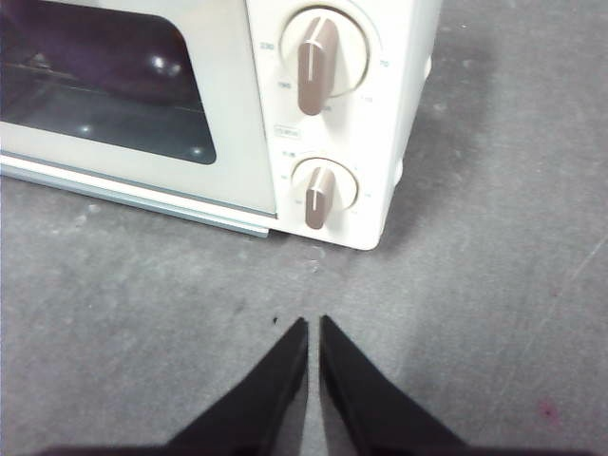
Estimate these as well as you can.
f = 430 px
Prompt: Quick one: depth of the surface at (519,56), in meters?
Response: 0.450

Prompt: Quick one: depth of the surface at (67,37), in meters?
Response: 0.215

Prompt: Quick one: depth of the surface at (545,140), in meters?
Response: 0.367

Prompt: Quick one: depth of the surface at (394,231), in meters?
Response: 0.310

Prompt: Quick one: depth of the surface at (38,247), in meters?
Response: 0.308

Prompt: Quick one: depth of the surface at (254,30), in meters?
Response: 0.173

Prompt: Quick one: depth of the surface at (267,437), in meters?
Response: 0.067

